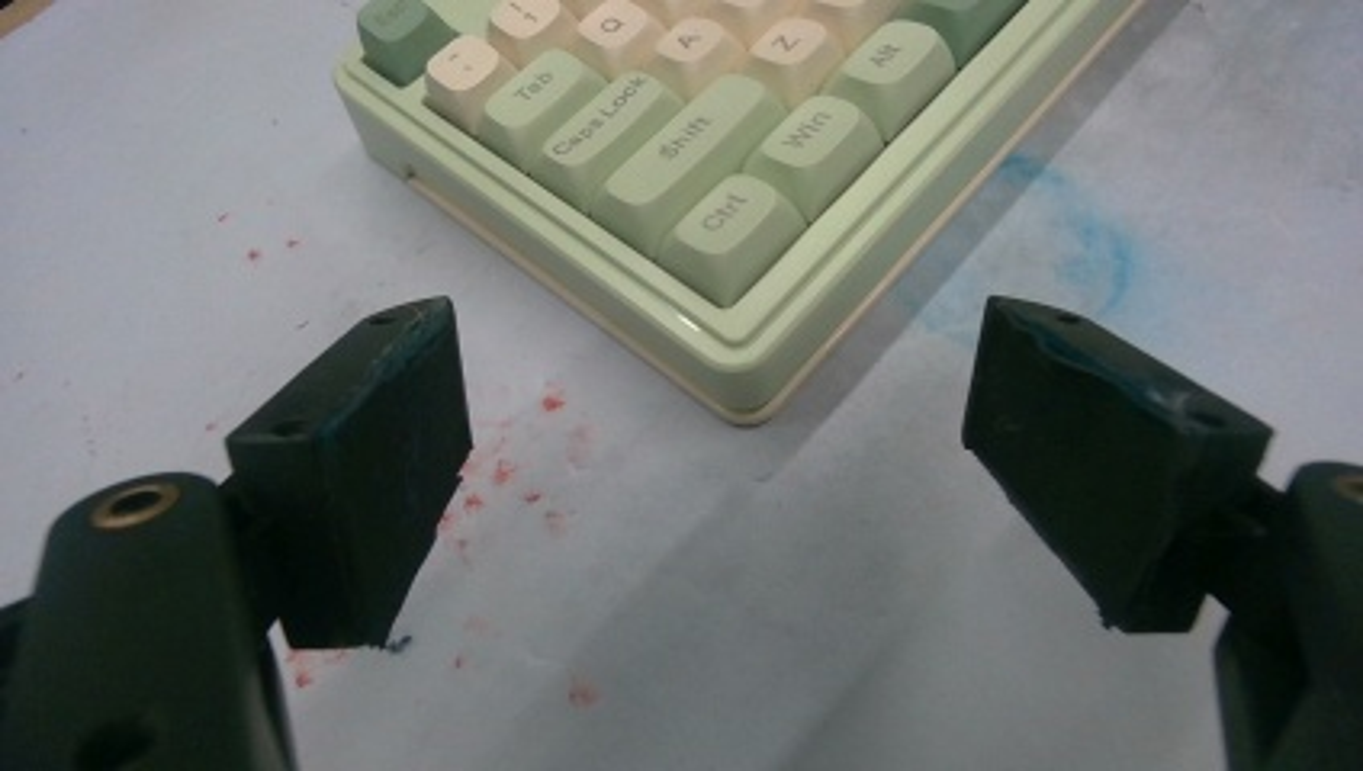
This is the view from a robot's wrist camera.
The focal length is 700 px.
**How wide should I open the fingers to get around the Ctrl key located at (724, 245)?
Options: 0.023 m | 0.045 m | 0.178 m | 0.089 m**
0.023 m

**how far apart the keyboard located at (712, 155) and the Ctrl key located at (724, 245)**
0.022 m

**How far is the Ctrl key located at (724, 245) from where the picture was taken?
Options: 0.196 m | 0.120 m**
0.120 m

